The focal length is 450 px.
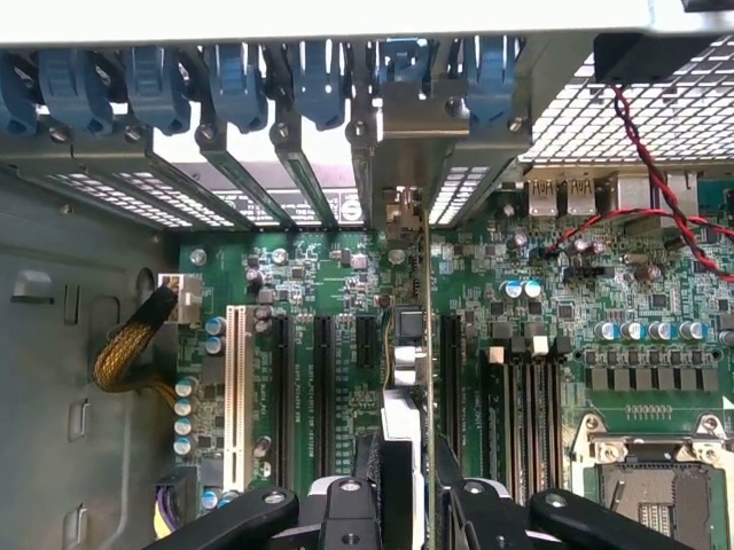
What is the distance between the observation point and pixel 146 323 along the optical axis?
0.540ft

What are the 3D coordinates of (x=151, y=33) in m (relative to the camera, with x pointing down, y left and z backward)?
(-0.044, 0.038, -0.079)

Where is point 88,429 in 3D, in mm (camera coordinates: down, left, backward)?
(57, 106, -170)

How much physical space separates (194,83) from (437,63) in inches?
2.44

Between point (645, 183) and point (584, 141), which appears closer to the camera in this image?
point (584, 141)

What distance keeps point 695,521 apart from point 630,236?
13.8 centimetres

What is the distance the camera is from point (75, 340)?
0.164 metres

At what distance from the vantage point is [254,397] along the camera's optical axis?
8.79 inches

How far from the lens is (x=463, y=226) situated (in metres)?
0.228

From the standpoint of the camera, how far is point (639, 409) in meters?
0.216

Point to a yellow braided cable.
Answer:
(126, 350)

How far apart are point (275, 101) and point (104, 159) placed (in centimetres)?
5.1

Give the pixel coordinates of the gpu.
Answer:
(413, 344)

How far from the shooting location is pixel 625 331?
0.705ft

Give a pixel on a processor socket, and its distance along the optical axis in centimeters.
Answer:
(648, 481), 21.1 centimeters

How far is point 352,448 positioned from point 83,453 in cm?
11.4

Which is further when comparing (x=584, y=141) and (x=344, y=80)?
(x=584, y=141)

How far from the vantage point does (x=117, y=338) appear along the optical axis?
15.9 centimetres

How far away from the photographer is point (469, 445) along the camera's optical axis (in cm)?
21.9

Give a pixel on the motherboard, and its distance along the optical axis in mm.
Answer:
[332, 275], 228 mm

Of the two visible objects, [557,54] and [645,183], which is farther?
[645,183]
